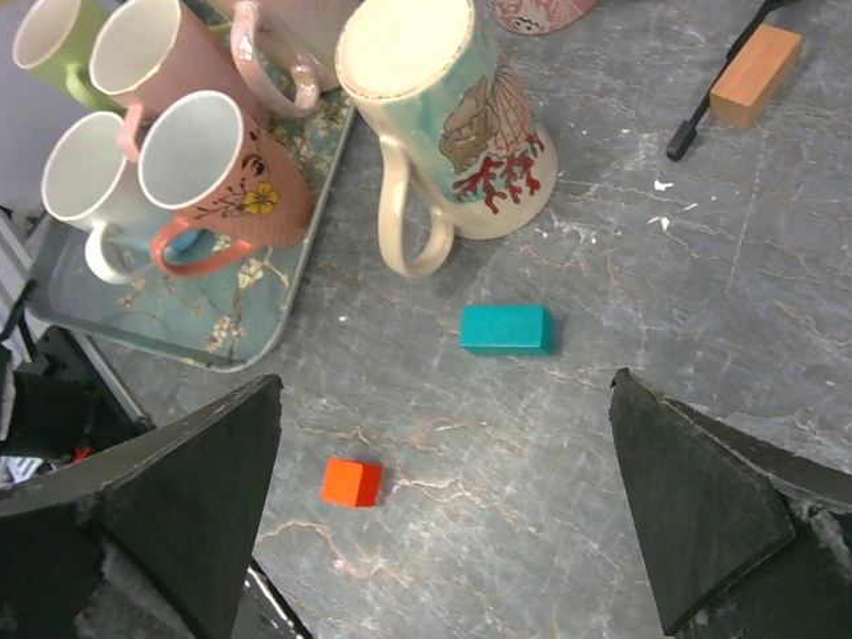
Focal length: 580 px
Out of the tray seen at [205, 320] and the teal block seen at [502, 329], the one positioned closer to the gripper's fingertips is the teal block.
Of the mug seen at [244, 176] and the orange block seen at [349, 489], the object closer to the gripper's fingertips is the orange block.
